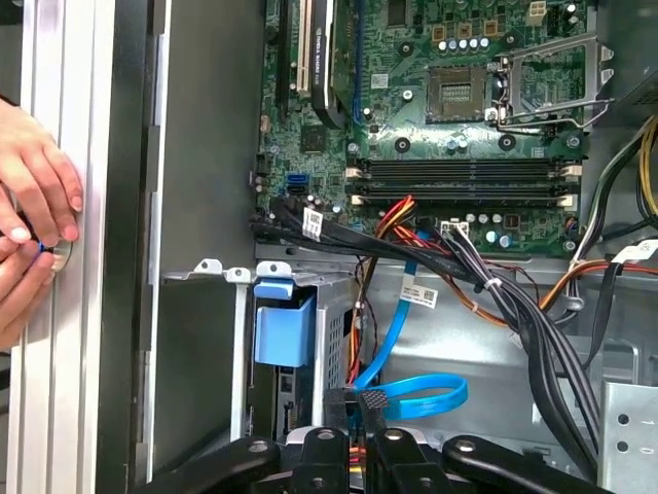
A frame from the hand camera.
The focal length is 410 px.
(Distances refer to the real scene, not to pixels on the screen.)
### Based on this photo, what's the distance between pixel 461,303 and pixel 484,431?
10.0 cm

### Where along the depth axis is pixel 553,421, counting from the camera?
18.6 cm

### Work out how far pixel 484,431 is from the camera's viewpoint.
31.1 cm

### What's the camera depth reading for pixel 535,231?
28.8 cm

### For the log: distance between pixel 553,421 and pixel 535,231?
14.5 cm

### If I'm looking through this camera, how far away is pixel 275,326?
18.8 cm

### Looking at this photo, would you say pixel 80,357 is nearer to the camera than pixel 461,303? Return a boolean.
false

